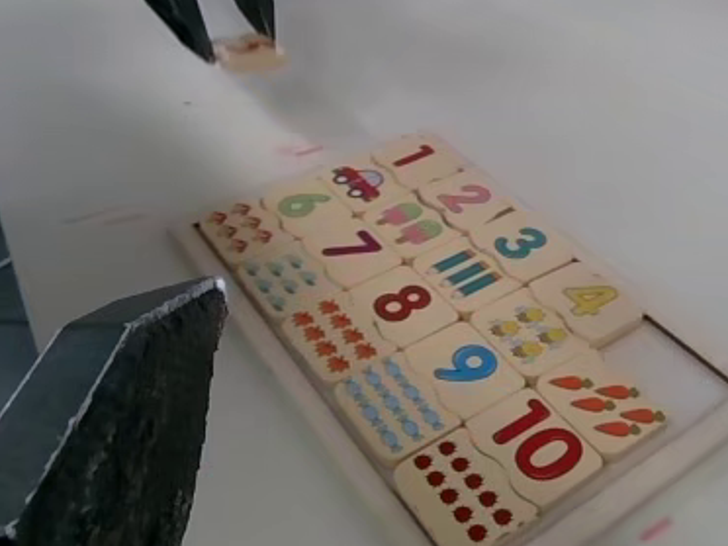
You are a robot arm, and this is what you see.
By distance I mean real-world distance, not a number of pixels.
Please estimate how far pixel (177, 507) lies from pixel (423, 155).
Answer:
roughly 27.4cm
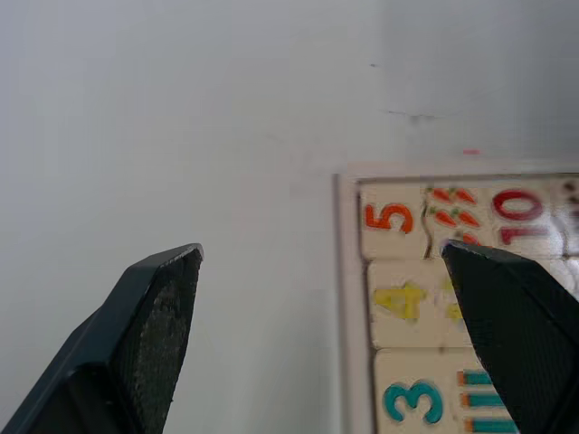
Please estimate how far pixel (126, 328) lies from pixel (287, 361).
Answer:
roughly 9.9cm
